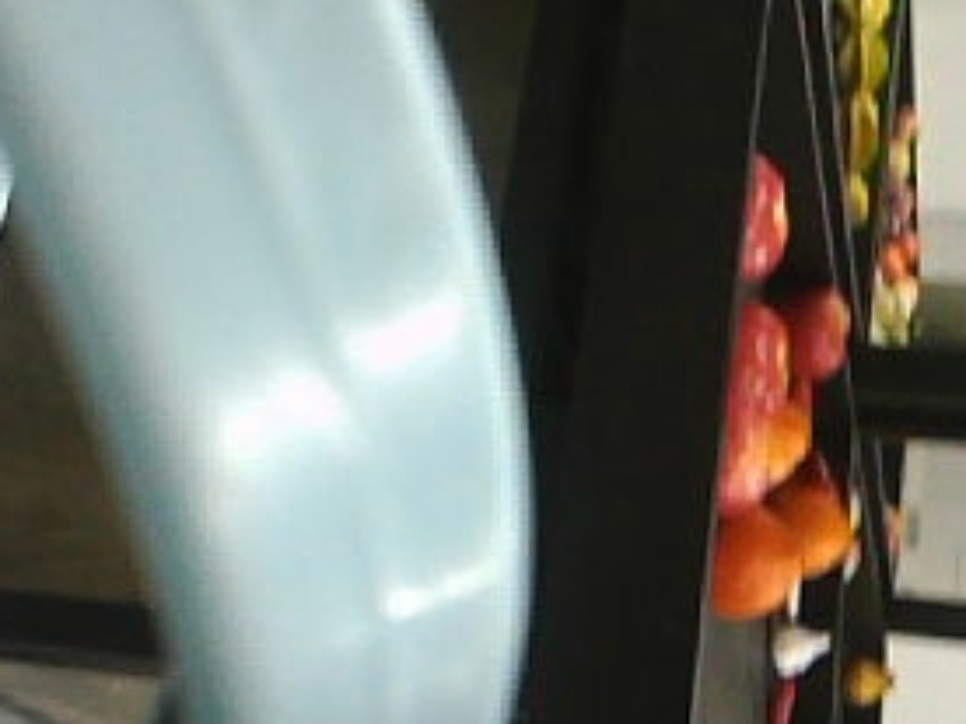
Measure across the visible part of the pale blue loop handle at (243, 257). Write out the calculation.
Physical size ≈ 1.8 cm
Edges: (65, 319), (472, 179)
Apparent size = √((472 − 65)² + (319 − 179)²) = 430 px
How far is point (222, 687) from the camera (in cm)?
7.7
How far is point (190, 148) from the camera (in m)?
0.064
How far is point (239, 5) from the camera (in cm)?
6.5
